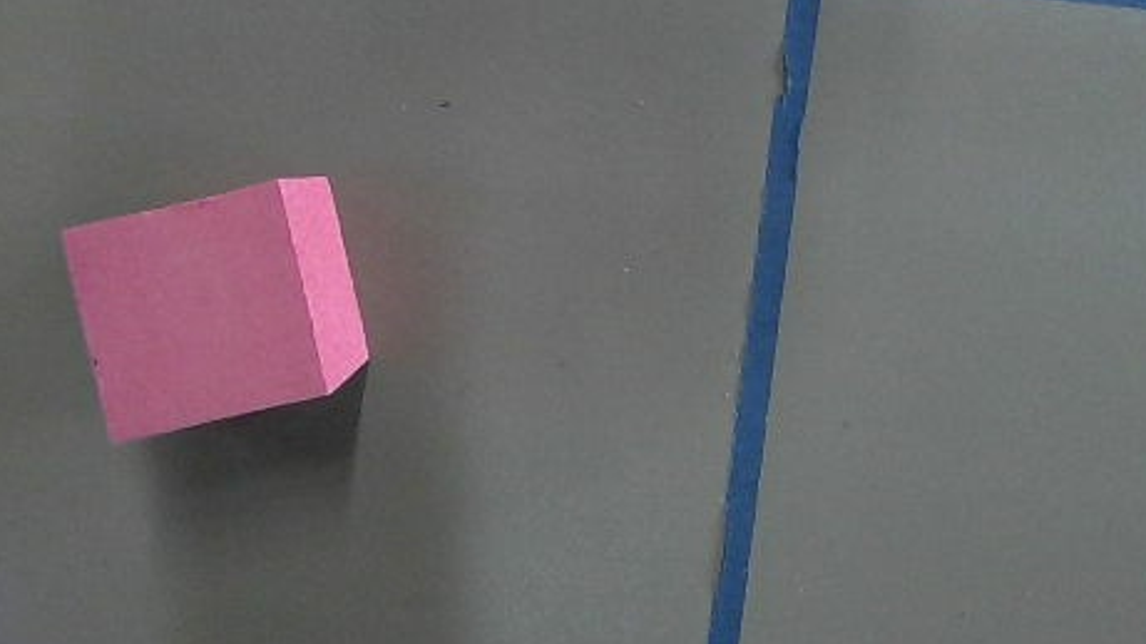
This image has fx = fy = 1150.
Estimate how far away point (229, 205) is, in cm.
30.7
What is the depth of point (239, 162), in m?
0.37
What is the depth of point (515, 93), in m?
0.37
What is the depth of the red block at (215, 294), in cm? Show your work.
Actual size ≈ 5.8 cm
Endpoints: (194, 203), (244, 414)
Size in the image = √((244 - 194)² + (414 - 203)²) = 217 px
Distance from the camera = focal length · actual size / size in the image = 1150 · 5.8 / 217 = 30.7 cm
